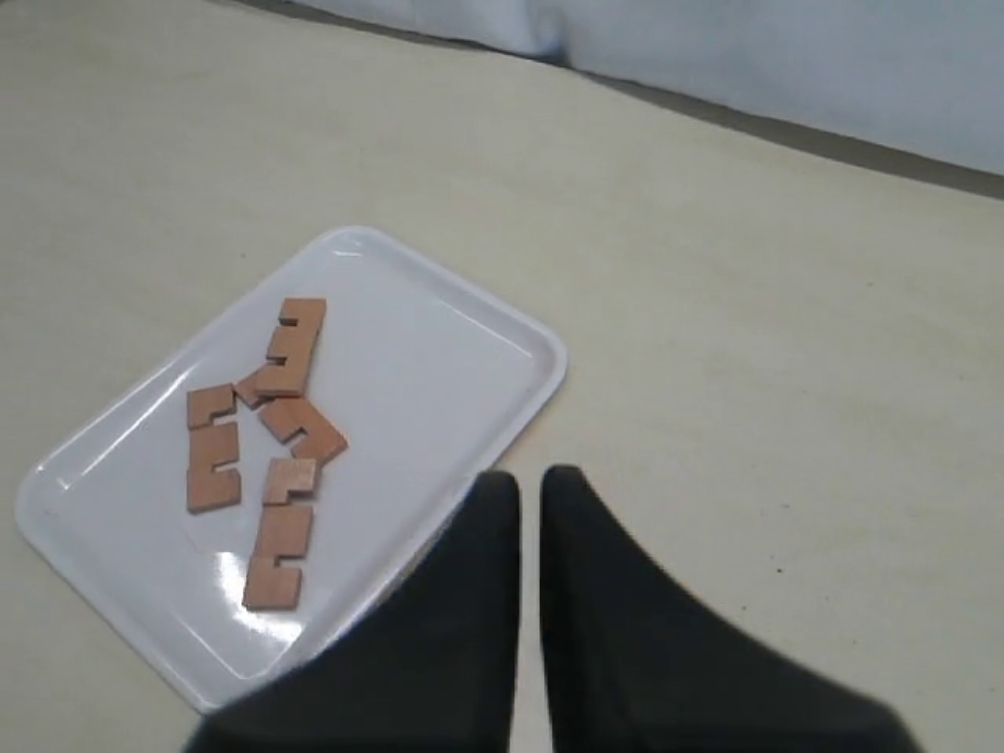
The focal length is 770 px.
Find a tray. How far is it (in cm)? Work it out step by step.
Location: (430, 372)
Opposite edges: (113, 626), (460, 279)
Size in the image = √((460 - 113)² + (626 - 279)²) = 491 px
Actual size ≈ 26.1 cm
Distance from the camera = focal length × actual size / size in the image = 770 × 26.1 / 491 = 40.9 cm
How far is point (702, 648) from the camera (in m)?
0.067
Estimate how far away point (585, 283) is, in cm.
49.4
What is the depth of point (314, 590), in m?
0.378
